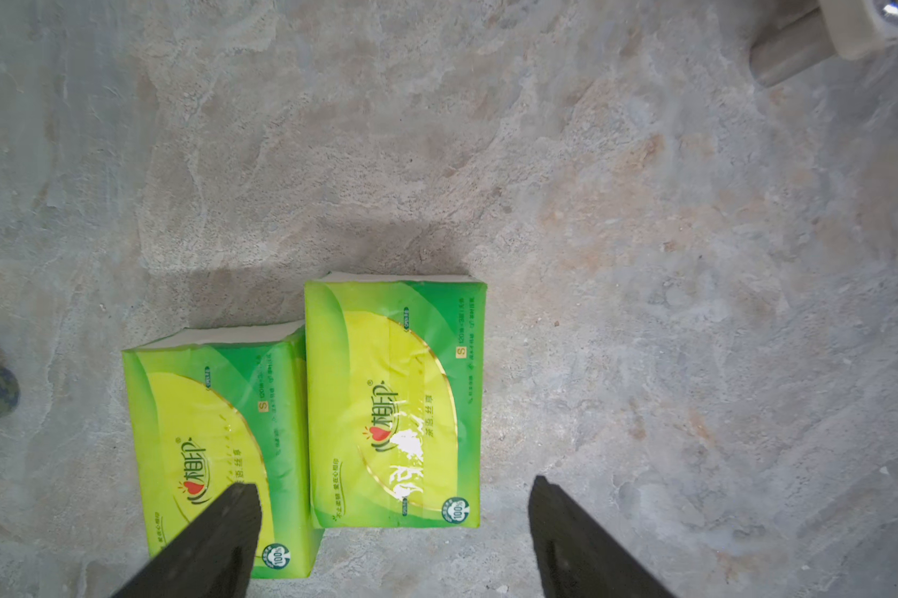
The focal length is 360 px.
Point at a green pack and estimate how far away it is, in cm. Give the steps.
Pixel: (215, 382)
Edge pixels: (138, 462), (306, 447)
Span in the image = sqrt((306 - 138)^2 + (462 - 447)^2) = 169 px
Physical span ≈ 9.4 cm
Distance = focal length * physical span / span in the image = 360 * 9.4 / 169 = 20.0 cm
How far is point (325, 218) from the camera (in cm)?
24.5
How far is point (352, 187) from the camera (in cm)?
24.2
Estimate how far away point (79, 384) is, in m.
0.265
